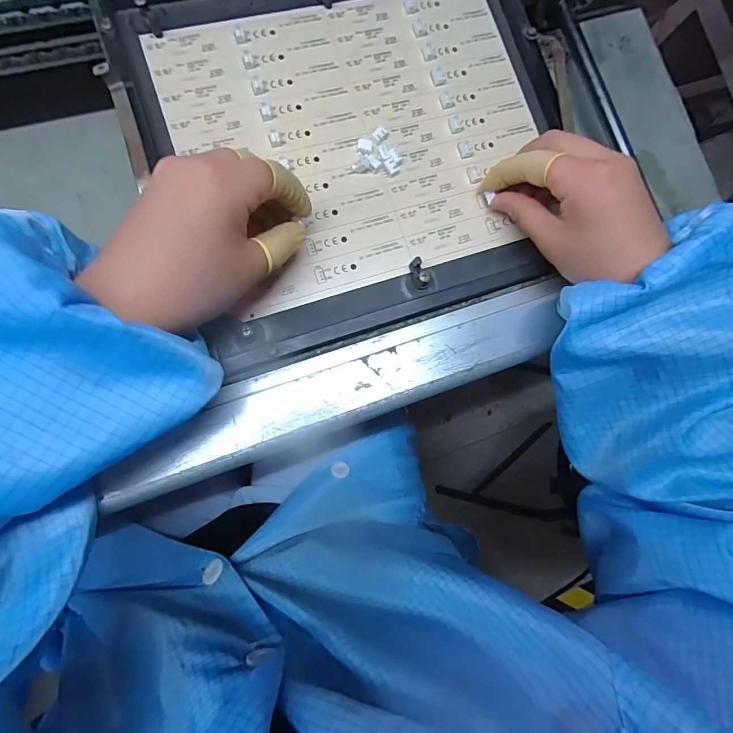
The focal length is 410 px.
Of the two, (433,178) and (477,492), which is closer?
(433,178)

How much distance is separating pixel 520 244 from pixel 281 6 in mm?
243

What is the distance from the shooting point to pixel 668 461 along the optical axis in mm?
264

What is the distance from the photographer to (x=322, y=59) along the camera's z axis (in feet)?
0.931

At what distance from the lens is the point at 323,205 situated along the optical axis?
277 millimetres

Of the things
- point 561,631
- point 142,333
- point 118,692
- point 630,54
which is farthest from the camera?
point 630,54

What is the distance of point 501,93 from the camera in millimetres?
304

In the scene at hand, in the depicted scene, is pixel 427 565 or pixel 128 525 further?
pixel 128 525

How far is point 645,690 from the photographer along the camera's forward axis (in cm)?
20.1

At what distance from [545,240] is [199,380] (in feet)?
0.732

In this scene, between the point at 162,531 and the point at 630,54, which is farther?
the point at 630,54

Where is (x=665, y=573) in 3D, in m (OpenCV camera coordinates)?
(0.178, 0.123, 0.255)

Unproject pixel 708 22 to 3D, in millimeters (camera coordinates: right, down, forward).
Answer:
(595, -601, 692)

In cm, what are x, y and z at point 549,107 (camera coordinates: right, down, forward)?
(13.9, -19.8, 30.6)

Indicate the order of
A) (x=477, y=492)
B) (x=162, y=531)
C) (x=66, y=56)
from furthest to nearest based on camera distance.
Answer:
(x=477, y=492)
(x=162, y=531)
(x=66, y=56)

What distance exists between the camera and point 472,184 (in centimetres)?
29.4

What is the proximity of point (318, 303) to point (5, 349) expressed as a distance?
16.3 centimetres

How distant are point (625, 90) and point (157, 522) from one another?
0.675 m

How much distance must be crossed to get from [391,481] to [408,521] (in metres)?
0.049

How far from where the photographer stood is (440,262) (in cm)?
28.7

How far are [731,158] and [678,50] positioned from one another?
0.264 m

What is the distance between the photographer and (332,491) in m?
0.429

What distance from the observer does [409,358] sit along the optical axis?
0.267m
